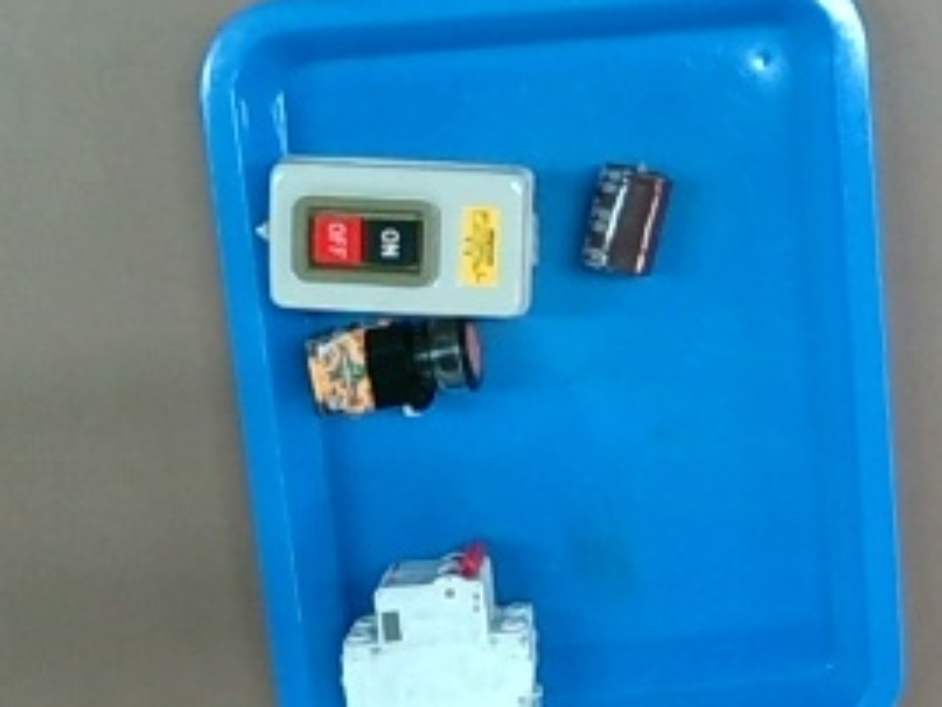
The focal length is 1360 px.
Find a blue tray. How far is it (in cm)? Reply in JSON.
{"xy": [670, 449], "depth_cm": 58.6}
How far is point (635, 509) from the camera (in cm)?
58.9
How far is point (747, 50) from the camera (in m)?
0.56
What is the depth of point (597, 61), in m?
0.56
